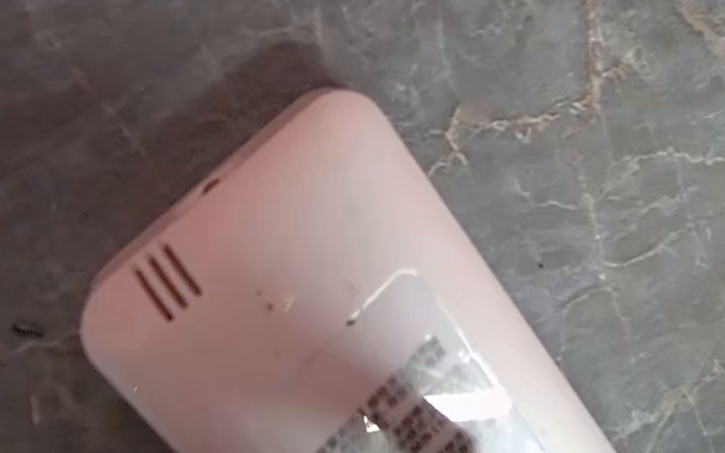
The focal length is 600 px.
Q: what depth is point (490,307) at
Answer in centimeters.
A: 10.0 cm
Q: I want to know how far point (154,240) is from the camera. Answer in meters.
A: 0.084 m
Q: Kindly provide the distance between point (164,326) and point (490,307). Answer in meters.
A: 0.051 m
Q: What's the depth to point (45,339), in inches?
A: 3.7 in
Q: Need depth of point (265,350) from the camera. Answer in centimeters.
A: 8.8 cm
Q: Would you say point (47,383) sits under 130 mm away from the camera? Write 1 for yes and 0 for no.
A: 1
